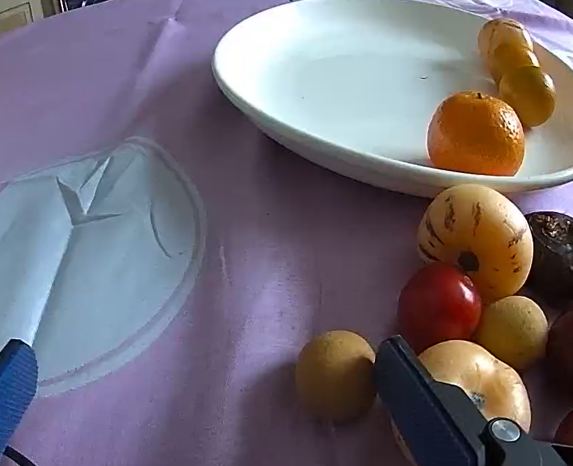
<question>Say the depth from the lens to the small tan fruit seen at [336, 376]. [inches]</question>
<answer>4.8 inches</answer>
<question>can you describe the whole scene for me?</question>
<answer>a purple cloth covers the surface, with a white plate at the top right holding an orange fruit and a few yellowish ones. more round fruits in yellow, tan, red and dark shades are gathered below the plate. there's a pale, see-through looking shape on the left, and dark gripper parts poke in along the bottom.</answer>
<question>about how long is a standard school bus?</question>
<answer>a full-size school bus is usually around 11 to 12 meters long.</answer>
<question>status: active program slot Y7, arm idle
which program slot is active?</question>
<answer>slot Y7</answer>
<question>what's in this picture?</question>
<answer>a bunch of round fruits sits on a purple cloth next to a white plate that has a few fruits on it, with part of a gripper showing at the bottom.</answer>
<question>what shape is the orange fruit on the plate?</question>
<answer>it's round, like a slightly squashed ball.</answer>
